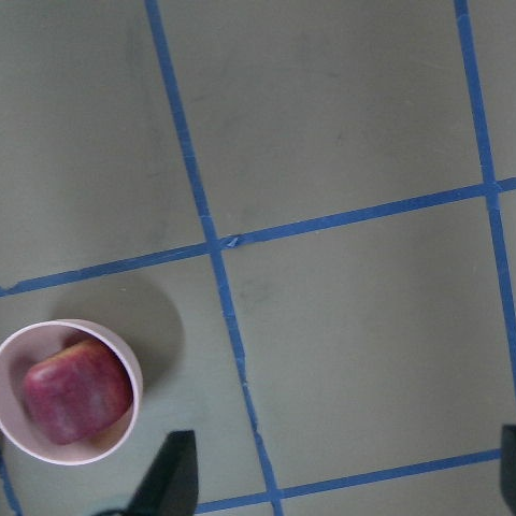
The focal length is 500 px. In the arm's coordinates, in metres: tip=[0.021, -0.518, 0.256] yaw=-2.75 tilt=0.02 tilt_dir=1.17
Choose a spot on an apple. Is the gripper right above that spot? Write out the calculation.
Apple: pixel (76, 392)
Going straight down, the gripper lands at: (330, 290)
Offset right in the image: about -0.193 m
Offset up in the image: about -0.063 m
Image right, in the arm's axes = (cos(yaw), sin(yaw)) = (cos(-2.75), sin(-2.75)) = (-0.924, -0.382)
Image up, in the arm's axes = (-sin(yaw), cos(yaw)) = (0.382, -0.924)
Move = offset right * image right + offset up * image up = -0.193 * (-0.924, -0.382) + (-0.063) * (0.382, -0.924) = (0.154, 0.132) m
Goal = tip + move = (0.021, -0.518) + (0.154, 0.132) = (0.175, -0.386) m
Length of the move = sqrt(0.154^2 + 0.132^2) = 0.203 m
Lined up (within 0.02 m)? 0.203 >= 0.02, so no
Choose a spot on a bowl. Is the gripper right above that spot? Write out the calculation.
Bowl: pixel (5, 376)
Going straight down, the gripper lands at: (330, 290)
Offset right in the image: about -0.265 m
Offset up in the image: about -0.060 m
Image right, in the arm's axes = (cos(yaw), sin(yaw)) = (cos(-2.75), sin(-2.75)) = (-0.924, -0.382)
Image up, in the arm's axes = (-sin(yaw), cos(yaw)) = (0.382, -0.924)
Move = offset right * image right + offset up * image up = -0.265 * (-0.924, -0.382) + (-0.060) * (0.382, -0.924) = (0.222, 0.157) m
Goal = tip + move = (0.021, -0.518) + (0.222, 0.157) = (0.243, -0.361) m
Length of the move = sqrt(0.222^2 + 0.157^2) = 0.272 m
Lined up (within 0.02 m)? 0.272 >= 0.02, so no
